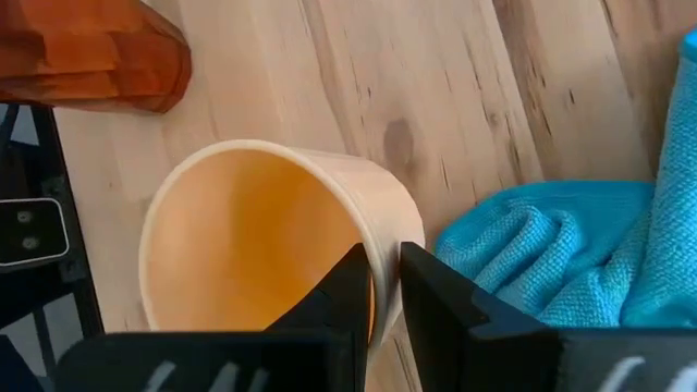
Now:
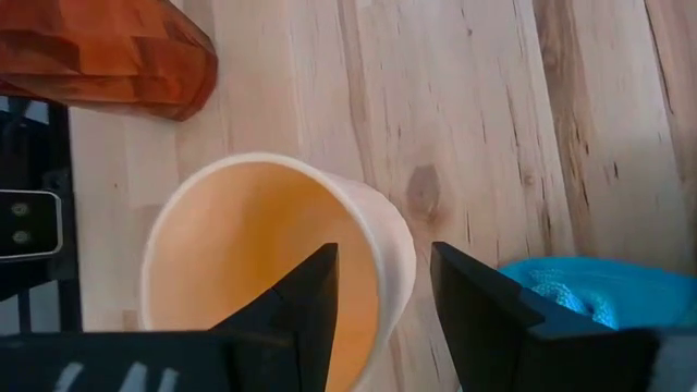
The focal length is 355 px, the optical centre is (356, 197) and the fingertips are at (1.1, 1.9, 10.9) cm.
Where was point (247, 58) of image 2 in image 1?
[218, 43]
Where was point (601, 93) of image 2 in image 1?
[551, 27]
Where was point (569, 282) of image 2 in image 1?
[538, 204]
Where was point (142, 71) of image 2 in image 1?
[117, 65]
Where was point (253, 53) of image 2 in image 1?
[222, 38]
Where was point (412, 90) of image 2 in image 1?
[376, 51]
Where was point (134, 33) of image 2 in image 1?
[103, 28]
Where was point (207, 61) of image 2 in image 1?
[179, 50]
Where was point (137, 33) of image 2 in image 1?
[106, 28]
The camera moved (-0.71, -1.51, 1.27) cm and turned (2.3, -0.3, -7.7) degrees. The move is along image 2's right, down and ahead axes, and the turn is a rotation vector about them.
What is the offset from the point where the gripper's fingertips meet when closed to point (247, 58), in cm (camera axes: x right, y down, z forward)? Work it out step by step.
Match in image 1: (218, 43)
Lens distortion: small
Corrected for the turn = (218, 43) rotated by (-2.3, 0.3, 7.7) degrees = (243, 43)
Parallax in y = 43 - 58 = -15 px
Pixels from centre = 43 - 197 = -154 px
Depth = (focal length × move down - pixels from centre × move ahead) / parallax = (355 × (-1.51) - (-154) × 1.27) / (-15) = (-536.05 - (-195.58)) / (-15) = -340.47 / (-15) = 22.7 cm
Right of the camera = (x - centre x) × depth / focal length = (247 - 356) × 22.7 / 355 = -7.0 cm
Down from the camera = (y - centre y) × depth / focal length = (58 - 197) × 22.7 / 355 = -8.9 cm
From the fingertips = (right, down, depth) - fingertips = (-7.0, -8.9, 22.7) - (1.1, 1.9, 10.9) = (-8.1, -10.8, 11.8) cm
Between the fingers? no
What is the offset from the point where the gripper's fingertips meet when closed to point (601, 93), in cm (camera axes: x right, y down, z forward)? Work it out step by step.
Match in image 1: (551, 27)
Lens distortion: small
Corrected for the turn = (551, 27) rotated by (-2.3, 0.3, 7.7) degrees = (570, 71)
Parallax in x = 570 - 601 = -31 px
Pixels from centre = 570 - 356 = 214 px
Depth = (focal length × move right - pixels from centre × move ahead) / parallax = (355 × (-0.71) - 214 × 1.27) / (-31) = (-252.05 - 271.78) / (-31) = -523.83 / (-31) = 16.9 cm
Right of the camera ≈ 11.8 cm
Down from the camera ≈ -5.1 cm
From the fingertips = (right, down, depth) - fingertips = (11.8, -5.1, 16.9) - (1.1, 1.9, 10.9) = (10.7, -7.0, 6.0) cm
Between the fingers? no
